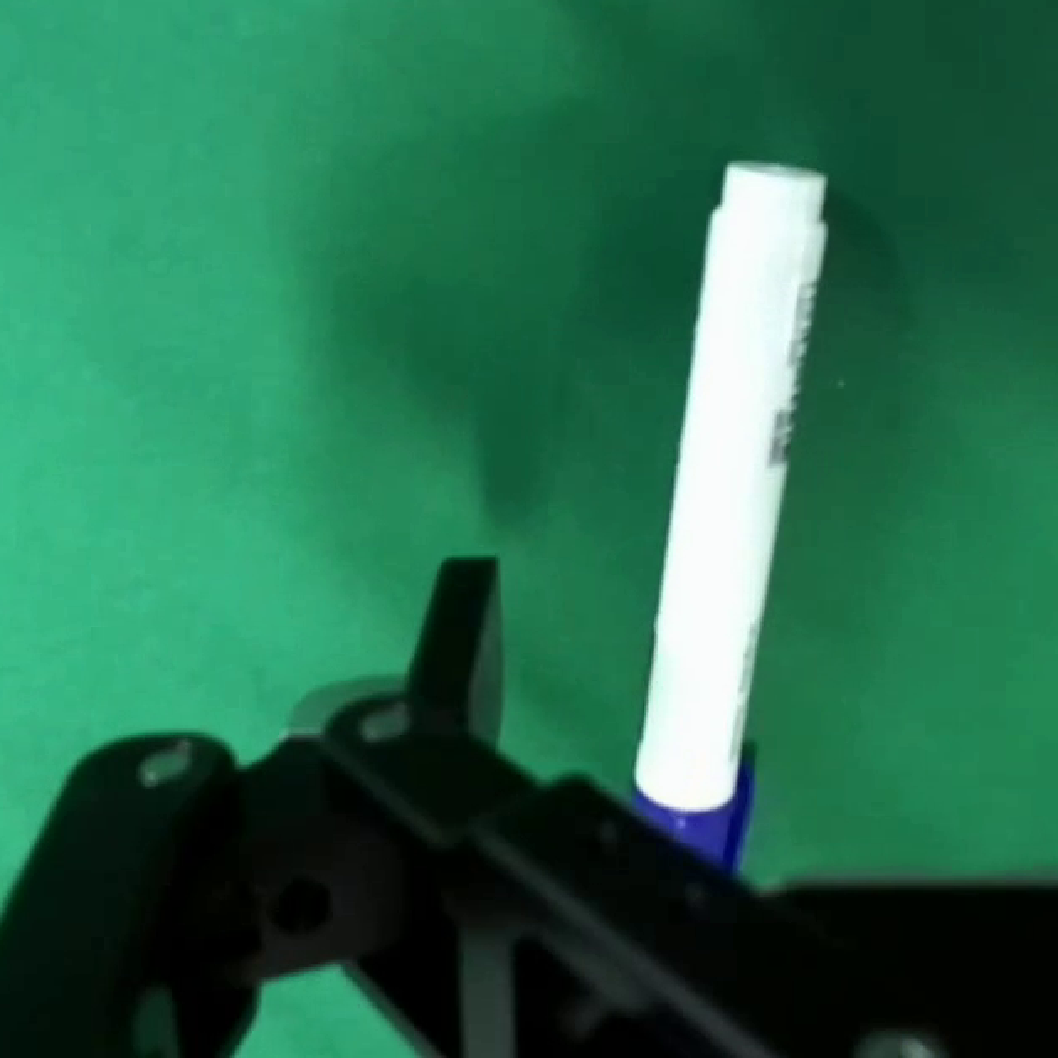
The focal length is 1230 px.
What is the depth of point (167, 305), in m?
0.166
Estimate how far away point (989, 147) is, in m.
0.166
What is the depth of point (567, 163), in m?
0.163
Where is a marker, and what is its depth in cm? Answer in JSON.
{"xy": [762, 231], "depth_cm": 15.5}
